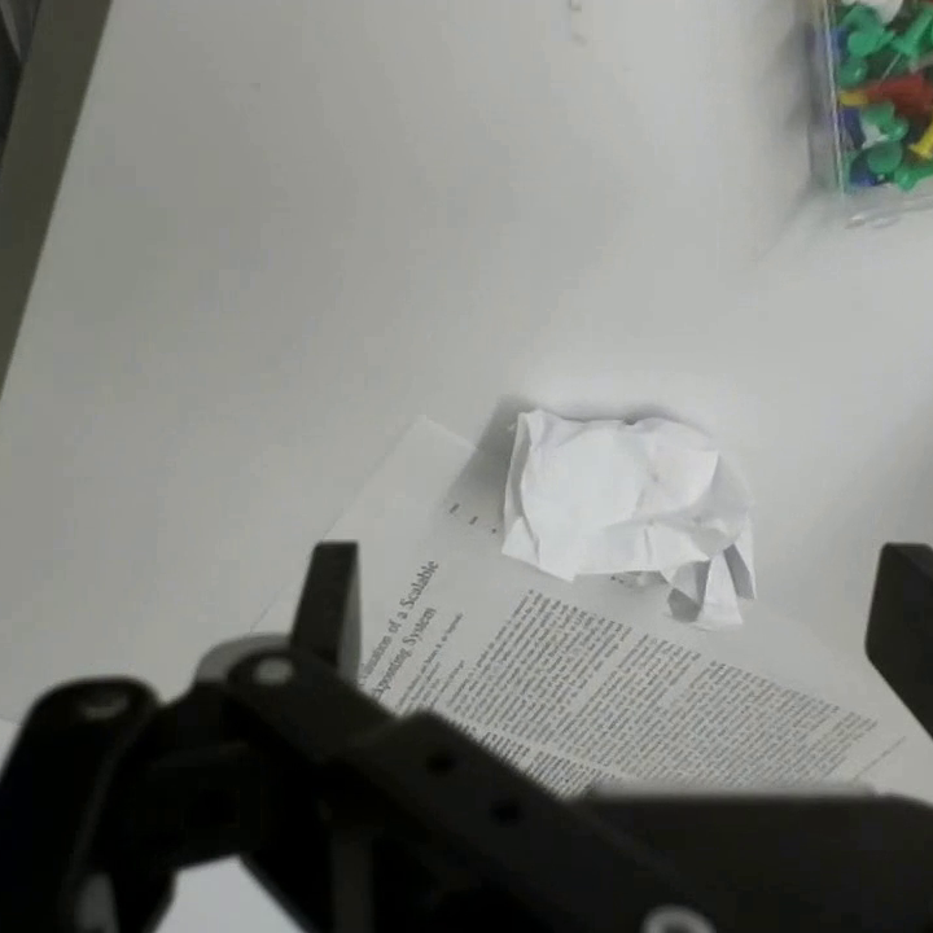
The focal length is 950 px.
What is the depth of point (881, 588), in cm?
15.6
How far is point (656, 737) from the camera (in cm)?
44.1
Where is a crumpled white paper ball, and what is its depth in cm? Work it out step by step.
Location: (626, 498)
Opposite edges: (511, 461), (751, 542)
Apparent size = √((751 − 511)² + (542 − 461)²) = 253 px
Real size ≈ 9.9 cm
Depth = focal length × real size ÷ apparent size = 950 × 9.9 ÷ 253 = 37.2 cm
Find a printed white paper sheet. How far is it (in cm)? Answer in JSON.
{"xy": [671, 700], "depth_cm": 42.6}
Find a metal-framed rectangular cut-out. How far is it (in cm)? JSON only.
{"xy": [13, 245], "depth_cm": 31.1}
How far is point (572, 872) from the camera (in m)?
0.075
